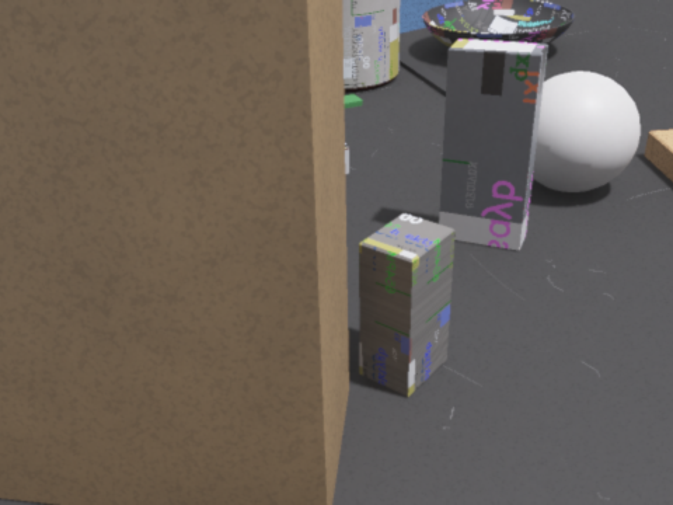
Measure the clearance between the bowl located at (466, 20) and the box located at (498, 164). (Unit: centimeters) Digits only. 23.4
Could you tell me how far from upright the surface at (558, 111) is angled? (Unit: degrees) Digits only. 38
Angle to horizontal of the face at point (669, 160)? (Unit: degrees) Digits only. 89
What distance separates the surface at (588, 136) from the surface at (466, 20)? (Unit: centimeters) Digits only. 31.3
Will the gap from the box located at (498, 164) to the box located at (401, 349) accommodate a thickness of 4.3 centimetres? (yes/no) yes
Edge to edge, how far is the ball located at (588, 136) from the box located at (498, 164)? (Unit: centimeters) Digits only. 3.1
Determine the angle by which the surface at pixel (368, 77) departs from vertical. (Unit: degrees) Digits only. 1
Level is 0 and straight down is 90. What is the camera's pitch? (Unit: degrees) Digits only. 30
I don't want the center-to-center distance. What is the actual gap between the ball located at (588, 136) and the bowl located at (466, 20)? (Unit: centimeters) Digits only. 16.0
